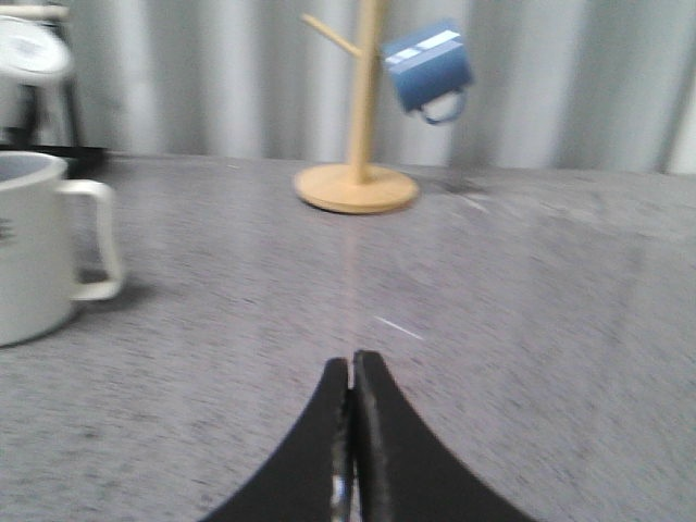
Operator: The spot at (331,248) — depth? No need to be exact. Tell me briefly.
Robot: 44 centimeters from the camera.
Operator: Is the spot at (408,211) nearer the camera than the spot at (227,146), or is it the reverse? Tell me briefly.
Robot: That's the spot at (408,211).
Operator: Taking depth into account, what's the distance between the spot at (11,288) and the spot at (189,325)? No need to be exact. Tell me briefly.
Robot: I get 10 centimeters.
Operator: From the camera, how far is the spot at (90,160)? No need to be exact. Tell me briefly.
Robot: Depth: 62 centimeters.
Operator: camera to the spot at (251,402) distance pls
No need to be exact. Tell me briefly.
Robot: It's about 27 centimeters away.
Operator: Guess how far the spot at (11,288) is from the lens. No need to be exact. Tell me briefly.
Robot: Its depth is about 29 centimeters.
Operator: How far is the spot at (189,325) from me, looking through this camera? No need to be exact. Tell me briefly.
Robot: Estimated at 33 centimeters.
